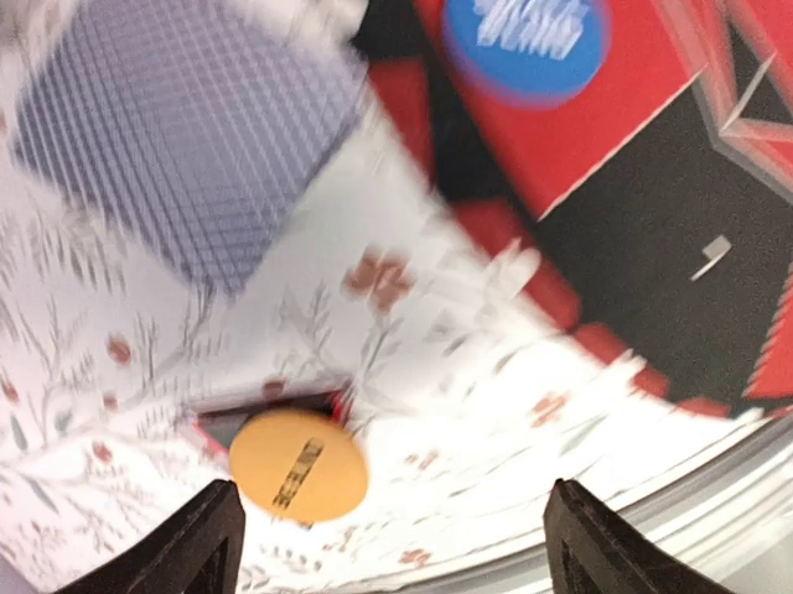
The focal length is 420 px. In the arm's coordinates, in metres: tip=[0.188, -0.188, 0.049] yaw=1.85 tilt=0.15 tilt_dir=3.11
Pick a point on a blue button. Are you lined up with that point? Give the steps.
Blue button: pixel (535, 50)
Spot straight below the gripper: (388, 407)
Gap right in the image ~ 0.042 m
Gap up in the image ~ 0.112 m
Image right, in the arm's axes = (cos(yaw), sin(yaw)) = (cos(1.85), sin(1.85)) = (-0.276, 0.961)
Image up, in the arm's axes = (-sin(yaw), cos(yaw)) = (-0.961, -0.276)
Move = gap right * image right + gap up * image up = 0.042 * (-0.276, 0.961) + 0.112 * (-0.961, -0.276) = (-0.119, 0.009) m
Target = tip + move = (0.188, -0.188) + (-0.119, 0.009) = (0.069, -0.179) m
Distance to move = sqrt((-0.119)**2 + 0.009**2) = 0.119 m
Lined up (within 0.02 m)? 0.119 >= 0.02, so no
